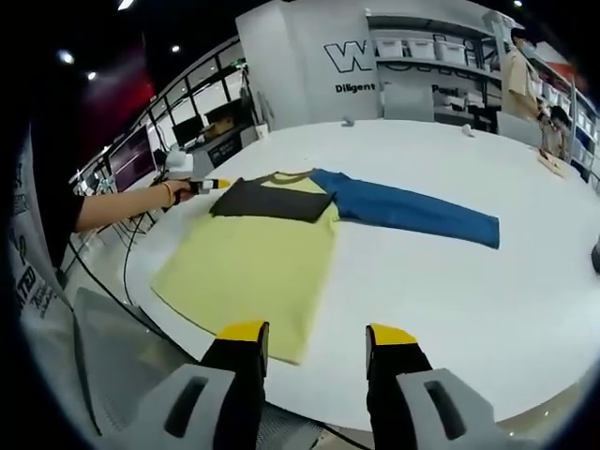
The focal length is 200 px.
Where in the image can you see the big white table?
[525, 308]

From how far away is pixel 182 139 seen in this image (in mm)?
2234

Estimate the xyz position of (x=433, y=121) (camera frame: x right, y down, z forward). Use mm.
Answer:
(1084, -1003, 1291)

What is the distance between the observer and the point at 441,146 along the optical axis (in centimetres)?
53.5

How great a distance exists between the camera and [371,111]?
219.9 centimetres

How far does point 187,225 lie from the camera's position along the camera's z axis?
47.3cm

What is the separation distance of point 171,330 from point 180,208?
0.49 m

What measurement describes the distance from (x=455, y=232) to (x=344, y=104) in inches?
105.43

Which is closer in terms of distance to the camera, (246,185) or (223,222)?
(223,222)

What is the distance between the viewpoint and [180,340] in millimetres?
221

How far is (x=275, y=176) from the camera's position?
539mm

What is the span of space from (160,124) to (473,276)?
6288 millimetres

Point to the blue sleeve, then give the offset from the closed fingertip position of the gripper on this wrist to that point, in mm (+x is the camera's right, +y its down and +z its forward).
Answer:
(412, 211), offset (171, -97, 192)

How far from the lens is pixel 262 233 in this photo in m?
0.36

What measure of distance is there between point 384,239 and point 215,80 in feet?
14.33

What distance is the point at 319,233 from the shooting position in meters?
0.33

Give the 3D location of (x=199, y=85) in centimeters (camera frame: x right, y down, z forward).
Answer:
(-236.2, -315.4, 278.8)

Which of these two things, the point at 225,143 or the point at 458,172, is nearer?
the point at 458,172
